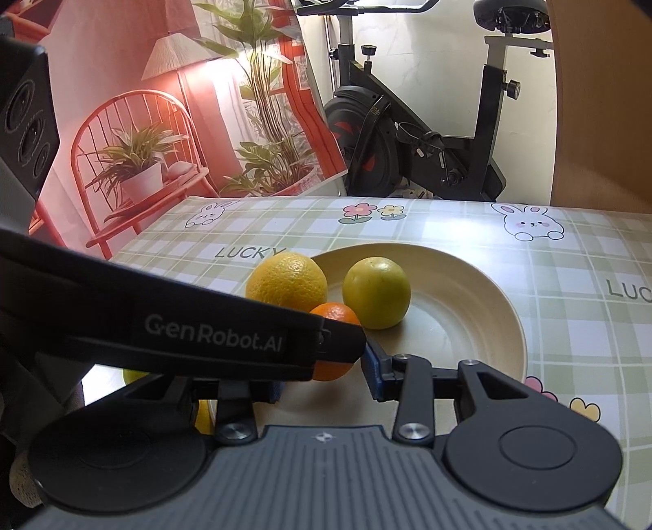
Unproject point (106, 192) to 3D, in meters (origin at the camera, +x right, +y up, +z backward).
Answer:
(-0.610, 0.217, -0.675)

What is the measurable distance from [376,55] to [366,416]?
53.59 inches

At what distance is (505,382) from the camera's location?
0.227 ft

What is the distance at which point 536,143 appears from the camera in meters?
0.80

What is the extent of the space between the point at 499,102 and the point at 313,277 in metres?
0.76

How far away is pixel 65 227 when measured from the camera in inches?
24.34

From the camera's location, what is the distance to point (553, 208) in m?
0.27

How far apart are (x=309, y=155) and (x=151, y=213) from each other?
23.50 inches

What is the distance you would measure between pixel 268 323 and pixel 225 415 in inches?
0.98

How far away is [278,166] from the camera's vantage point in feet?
3.35

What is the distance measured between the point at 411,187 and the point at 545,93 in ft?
2.19

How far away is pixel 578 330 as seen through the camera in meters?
0.15

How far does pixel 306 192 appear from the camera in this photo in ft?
3.56

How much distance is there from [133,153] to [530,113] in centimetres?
124.9

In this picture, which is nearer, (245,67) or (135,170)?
(135,170)

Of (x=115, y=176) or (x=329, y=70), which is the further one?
(x=329, y=70)

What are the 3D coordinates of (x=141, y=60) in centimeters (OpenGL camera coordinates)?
(-51.1, 58.4, -58.4)

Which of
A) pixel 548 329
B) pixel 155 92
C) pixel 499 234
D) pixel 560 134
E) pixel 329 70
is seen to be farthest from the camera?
pixel 329 70

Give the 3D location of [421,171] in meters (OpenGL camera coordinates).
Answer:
(0.336, 0.337, -0.972)

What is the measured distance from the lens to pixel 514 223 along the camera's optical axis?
0.26 m

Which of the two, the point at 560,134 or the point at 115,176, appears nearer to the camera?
the point at 560,134

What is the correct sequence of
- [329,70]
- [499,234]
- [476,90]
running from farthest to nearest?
[329,70] > [476,90] > [499,234]

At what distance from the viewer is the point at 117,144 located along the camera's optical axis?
64.8cm
